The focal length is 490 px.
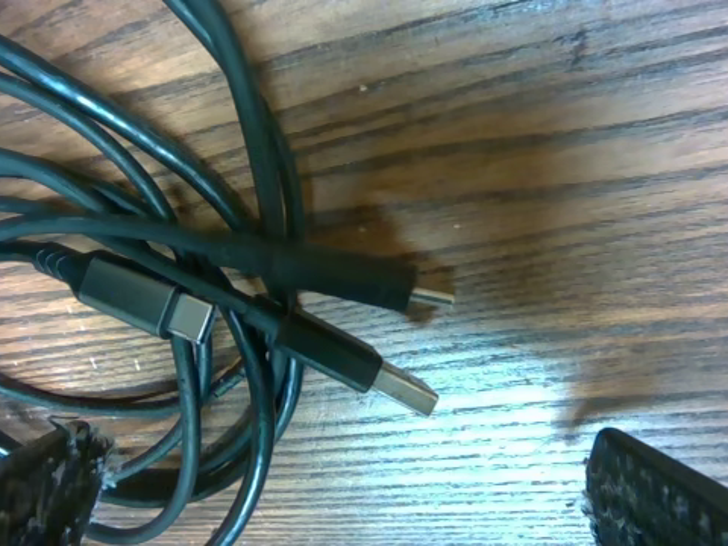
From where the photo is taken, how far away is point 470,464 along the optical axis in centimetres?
11.5

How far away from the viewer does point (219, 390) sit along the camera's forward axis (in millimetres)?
118

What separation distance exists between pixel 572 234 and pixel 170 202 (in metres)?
0.083

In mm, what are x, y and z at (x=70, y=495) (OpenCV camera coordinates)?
(-50, 38, 83)

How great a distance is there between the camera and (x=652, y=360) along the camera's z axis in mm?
99

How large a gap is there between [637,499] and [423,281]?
5.3 centimetres

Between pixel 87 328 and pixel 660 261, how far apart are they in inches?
5.12

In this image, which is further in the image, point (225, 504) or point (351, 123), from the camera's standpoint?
point (225, 504)

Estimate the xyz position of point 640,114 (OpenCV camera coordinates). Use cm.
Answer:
(4.8, -2.7, 8.5)

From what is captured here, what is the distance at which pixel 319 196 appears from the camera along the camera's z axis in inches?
3.95

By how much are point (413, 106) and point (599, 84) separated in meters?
0.032

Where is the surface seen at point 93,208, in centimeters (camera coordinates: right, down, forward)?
(-5.9, -1.4, 10.5)

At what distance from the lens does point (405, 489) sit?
121 mm

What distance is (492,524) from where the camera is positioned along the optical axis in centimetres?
12.0

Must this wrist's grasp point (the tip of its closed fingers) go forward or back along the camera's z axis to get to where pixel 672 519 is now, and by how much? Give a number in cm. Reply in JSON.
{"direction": "back", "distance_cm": 2.1}

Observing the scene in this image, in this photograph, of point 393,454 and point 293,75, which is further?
point 393,454

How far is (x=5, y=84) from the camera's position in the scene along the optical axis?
97 mm

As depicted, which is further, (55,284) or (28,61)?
(55,284)

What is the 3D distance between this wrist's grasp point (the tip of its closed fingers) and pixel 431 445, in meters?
0.028

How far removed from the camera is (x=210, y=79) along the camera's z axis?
9.6 cm

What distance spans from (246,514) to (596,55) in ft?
0.406

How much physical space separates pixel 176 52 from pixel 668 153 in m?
0.093

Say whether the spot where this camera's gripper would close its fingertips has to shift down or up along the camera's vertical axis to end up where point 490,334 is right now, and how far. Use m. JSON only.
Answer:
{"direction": "up", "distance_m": 0.022}

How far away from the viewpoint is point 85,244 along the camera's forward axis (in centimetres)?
11.3

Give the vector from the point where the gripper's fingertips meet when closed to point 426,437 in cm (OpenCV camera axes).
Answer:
(1.7, 0.4, 2.0)
